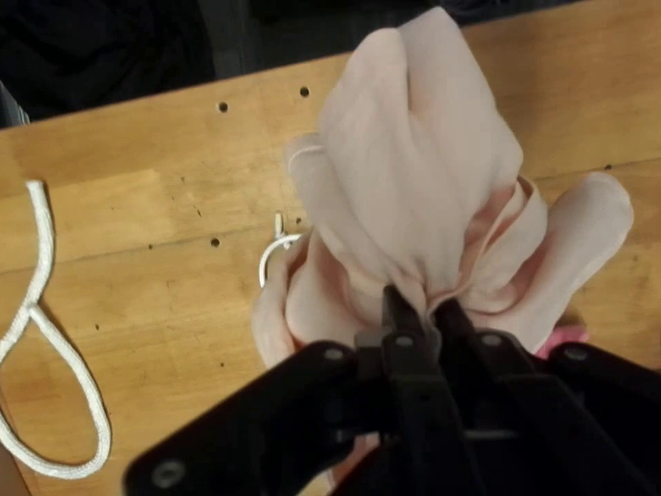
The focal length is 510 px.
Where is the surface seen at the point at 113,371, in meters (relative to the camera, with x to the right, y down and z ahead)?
(-0.243, 0.139, 0.564)

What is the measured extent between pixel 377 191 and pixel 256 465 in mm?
100

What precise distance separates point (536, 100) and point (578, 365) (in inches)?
15.57

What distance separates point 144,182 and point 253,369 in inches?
8.91

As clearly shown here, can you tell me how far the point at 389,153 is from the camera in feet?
0.543

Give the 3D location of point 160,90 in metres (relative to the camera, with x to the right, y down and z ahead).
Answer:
(-0.443, -0.409, 1.313)

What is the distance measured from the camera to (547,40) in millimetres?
443

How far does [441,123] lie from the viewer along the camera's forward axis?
0.540ft

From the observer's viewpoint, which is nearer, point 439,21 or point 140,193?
point 439,21

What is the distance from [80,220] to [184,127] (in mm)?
152

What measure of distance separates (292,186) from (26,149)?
27.7cm

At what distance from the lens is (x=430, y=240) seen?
6.40 inches

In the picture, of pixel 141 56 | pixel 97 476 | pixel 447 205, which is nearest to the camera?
pixel 447 205

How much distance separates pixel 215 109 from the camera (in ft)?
1.597

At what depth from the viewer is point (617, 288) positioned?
484 millimetres

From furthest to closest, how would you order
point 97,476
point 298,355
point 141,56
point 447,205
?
point 141,56 > point 97,476 > point 447,205 > point 298,355

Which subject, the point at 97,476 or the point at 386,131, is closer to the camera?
the point at 386,131

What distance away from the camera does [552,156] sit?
464mm

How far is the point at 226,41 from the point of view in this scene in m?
1.302

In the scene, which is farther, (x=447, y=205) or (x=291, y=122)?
(x=291, y=122)

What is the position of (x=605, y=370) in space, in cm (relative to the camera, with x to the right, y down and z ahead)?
(6.2, 2.8, 11.4)

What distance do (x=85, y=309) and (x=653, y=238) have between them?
22.75 inches

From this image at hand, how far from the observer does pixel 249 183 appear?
49.9 cm
